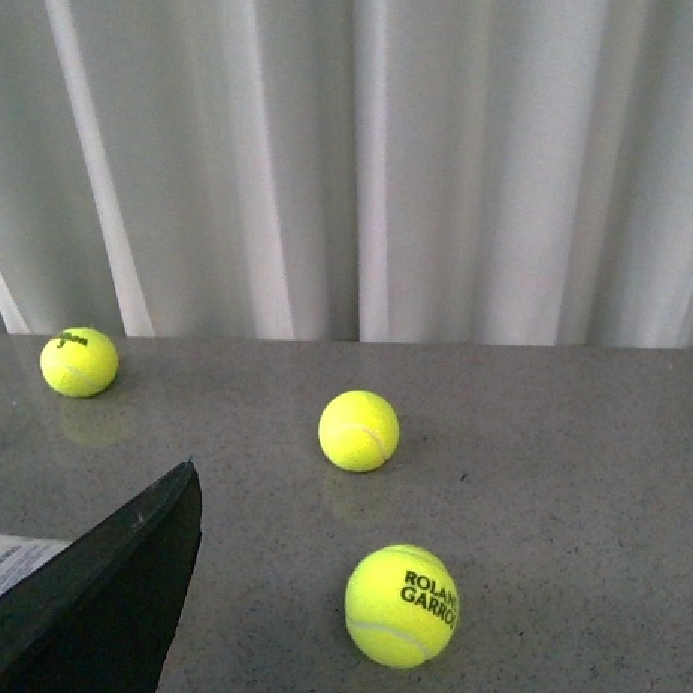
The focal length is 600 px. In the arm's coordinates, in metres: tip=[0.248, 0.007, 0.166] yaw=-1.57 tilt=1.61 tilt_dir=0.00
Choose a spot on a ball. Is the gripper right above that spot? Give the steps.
Ball: pixel (401, 602)
Where the gripper would land: below the picture
Error right in the picture ≈ -0.008 m
Error up in the picture ≈ 0.149 m
Picture right, in the arm's axes = (cos(yaw), sin(yaw)) = (cos(-1.57), sin(-1.57)) = (0.001, -1.000)
Picture up, in the arm's axes = (-sin(yaw), cos(yaw)) = (1.000, 0.001)
Move = error right · picture right + error up · picture up = -0.008 · (0.001, -1.000) + 0.149 · (1.000, 0.001) = (0.149, 0.008) m
Target = tip + move = (0.248, 0.007) + (0.149, 0.008) = (0.397, 0.015) m
Distance to move = √(0.149² + 0.008²) = 0.149 m
Lined up (within 0.02 m)? 0.149 ≥ 0.02, so no
